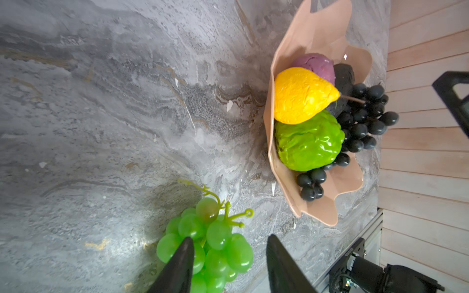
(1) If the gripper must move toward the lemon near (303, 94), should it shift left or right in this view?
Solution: right
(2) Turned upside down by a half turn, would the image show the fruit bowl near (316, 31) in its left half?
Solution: yes
